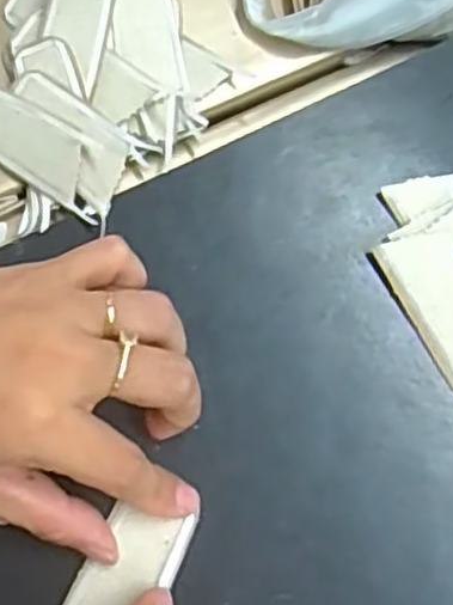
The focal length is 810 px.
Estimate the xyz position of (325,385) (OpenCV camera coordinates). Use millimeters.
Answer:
(38, 32, 324)

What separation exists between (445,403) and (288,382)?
6.1cm

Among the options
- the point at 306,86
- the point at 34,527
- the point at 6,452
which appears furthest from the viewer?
the point at 306,86

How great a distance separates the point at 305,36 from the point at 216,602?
236 mm

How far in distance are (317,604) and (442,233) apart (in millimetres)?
147

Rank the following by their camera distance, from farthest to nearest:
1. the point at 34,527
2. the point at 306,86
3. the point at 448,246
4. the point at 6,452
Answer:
the point at 306,86, the point at 448,246, the point at 34,527, the point at 6,452

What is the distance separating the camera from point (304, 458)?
319 millimetres

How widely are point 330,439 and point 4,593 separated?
0.133 metres

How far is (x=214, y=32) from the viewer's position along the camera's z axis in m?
0.367

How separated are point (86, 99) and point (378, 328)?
153 millimetres

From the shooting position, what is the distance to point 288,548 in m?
0.313

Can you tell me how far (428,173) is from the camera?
0.344 m

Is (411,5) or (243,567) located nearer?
(243,567)

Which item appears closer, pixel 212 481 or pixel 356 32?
pixel 212 481

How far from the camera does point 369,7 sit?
34.2 cm

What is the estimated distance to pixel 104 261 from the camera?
0.955 ft

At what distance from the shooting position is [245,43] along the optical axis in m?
0.369

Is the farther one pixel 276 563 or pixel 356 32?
pixel 356 32

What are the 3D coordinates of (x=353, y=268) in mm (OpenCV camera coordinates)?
(51, -14, 333)

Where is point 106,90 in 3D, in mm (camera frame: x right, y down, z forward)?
(-52, -92, 340)

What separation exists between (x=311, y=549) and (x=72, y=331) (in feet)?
0.400

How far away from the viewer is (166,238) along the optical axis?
329 mm

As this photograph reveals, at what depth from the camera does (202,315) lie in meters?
0.327
